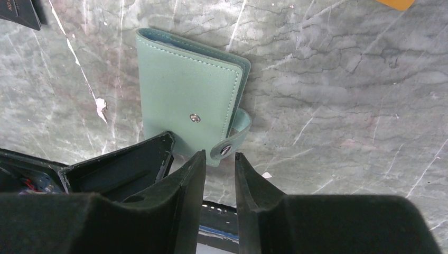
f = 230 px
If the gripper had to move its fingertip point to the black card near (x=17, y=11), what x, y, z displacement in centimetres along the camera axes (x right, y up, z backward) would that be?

(-15.2, 10.4, -2.2)

